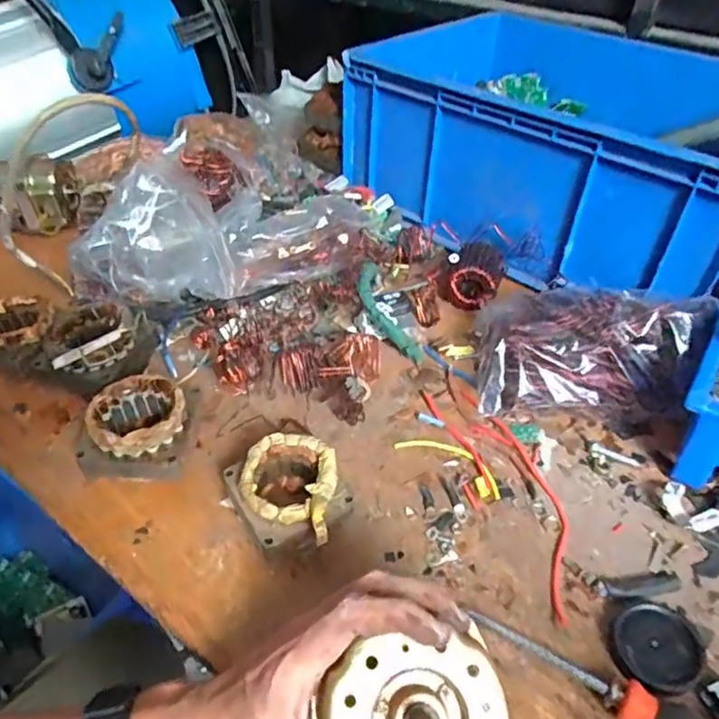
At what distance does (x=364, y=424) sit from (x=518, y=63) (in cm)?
63.5

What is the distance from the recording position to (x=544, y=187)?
0.591 meters

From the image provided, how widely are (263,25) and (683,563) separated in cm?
116.6

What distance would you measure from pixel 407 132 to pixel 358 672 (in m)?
0.593

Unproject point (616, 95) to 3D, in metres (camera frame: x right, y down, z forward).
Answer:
(0.355, -0.365, 0.802)

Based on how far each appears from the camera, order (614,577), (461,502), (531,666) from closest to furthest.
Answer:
1. (531,666)
2. (614,577)
3. (461,502)

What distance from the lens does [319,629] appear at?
0.275 m

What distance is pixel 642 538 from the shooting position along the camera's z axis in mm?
433

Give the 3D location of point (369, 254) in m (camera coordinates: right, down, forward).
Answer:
(0.010, -0.112, 0.612)

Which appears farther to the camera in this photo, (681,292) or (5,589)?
(5,589)

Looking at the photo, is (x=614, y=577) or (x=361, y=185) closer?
(x=614, y=577)

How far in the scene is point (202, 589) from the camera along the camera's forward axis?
403mm

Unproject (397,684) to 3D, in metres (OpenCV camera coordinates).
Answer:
(0.018, 0.152, 0.272)

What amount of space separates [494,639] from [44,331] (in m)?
0.449

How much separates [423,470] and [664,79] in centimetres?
65.3

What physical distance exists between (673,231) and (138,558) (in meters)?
0.526

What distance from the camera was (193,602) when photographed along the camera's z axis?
39.7 centimetres

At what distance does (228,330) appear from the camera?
545 mm

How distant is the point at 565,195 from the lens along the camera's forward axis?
58.0 cm

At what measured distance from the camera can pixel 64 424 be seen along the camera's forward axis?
500mm

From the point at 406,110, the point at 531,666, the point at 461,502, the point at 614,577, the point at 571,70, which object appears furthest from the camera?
the point at 571,70

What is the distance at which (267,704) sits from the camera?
0.904 feet

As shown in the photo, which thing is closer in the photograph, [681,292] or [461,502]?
[461,502]
